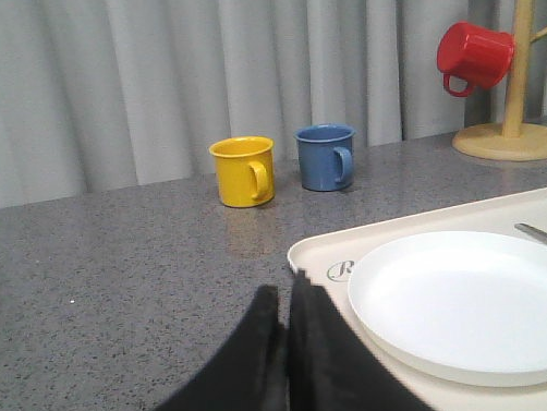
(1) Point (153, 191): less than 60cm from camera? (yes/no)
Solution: no
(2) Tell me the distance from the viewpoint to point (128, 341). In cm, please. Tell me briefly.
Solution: Looking through the camera, point (128, 341) is about 41.4cm away.
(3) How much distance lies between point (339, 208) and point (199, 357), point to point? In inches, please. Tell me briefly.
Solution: The estimated distance from point (199, 357) to point (339, 208) is 10.9in.
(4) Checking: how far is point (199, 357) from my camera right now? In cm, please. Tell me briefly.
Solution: Seen from the camera, point (199, 357) lies at a depth of 38.6cm.
